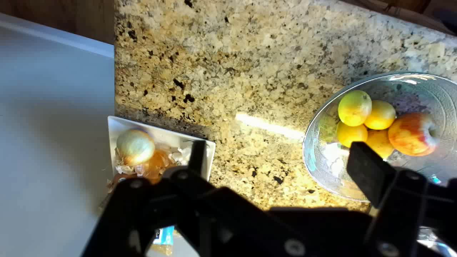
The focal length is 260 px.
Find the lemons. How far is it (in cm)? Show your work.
Location: (380, 115)
Opposite edges: (376, 129), (386, 102)
Apparent span = √((386 - 376)² + (129 - 102)²) = 29 px
Physical span ≈ 5.5 cm
Depth = focal length × physical span / apparent span = 260 × 5.5 / 29 = 49.3 cm
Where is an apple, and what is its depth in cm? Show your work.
Location: (411, 135)
Opposite edges: (408, 113), (414, 156)
Apparent span = √((414 - 408)² + (156 - 113)²) = 43 px
Physical span ≈ 8.0 cm
Depth = focal length × physical span / apparent span = 260 × 8.0 / 43 = 48.4 cm
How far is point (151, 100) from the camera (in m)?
0.63
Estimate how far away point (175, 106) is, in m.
0.62
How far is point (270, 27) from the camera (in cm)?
49.2
